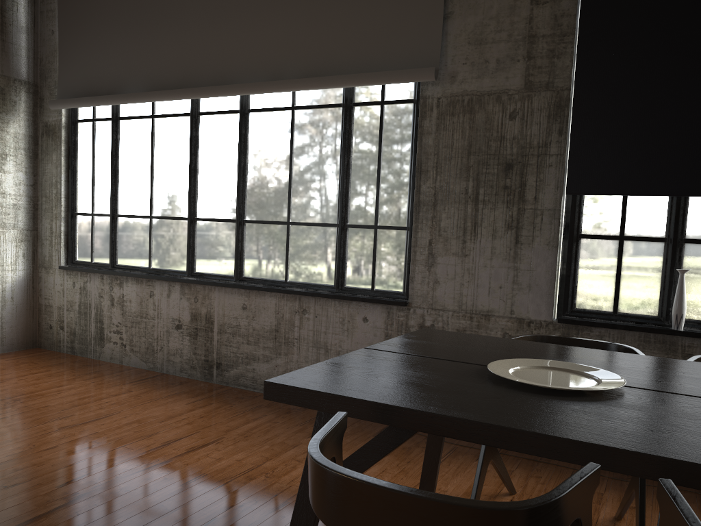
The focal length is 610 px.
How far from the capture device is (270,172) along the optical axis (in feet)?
18.5

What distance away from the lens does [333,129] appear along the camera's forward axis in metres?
5.31

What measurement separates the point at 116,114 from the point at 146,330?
2344mm

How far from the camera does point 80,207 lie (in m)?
6.87

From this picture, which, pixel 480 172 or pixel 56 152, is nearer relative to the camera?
pixel 480 172

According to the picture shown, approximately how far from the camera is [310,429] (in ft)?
15.5

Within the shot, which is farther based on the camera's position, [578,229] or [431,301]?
[431,301]

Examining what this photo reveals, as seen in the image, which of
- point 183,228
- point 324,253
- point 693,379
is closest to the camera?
point 693,379

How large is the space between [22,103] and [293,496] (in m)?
5.67

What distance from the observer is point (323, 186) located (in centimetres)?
539

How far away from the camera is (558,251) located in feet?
14.5

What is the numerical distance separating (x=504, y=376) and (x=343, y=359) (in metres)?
0.68

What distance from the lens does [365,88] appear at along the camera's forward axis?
5.14 m

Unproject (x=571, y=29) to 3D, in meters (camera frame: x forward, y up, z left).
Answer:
(4.27, 1.78, -1.55)

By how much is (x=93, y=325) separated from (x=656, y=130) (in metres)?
5.77

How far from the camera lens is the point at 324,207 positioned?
17.7 ft

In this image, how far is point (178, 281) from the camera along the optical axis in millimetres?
6035

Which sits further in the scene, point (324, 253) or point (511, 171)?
point (324, 253)

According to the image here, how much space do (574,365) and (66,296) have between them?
6008 mm

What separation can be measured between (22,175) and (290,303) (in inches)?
146

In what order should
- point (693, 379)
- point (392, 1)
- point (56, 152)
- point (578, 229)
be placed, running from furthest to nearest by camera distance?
1. point (56, 152)
2. point (392, 1)
3. point (578, 229)
4. point (693, 379)

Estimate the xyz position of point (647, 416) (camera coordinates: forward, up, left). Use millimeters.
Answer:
(1962, -434, -960)

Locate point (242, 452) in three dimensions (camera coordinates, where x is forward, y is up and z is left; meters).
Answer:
(4.18, -1.17, 0.74)
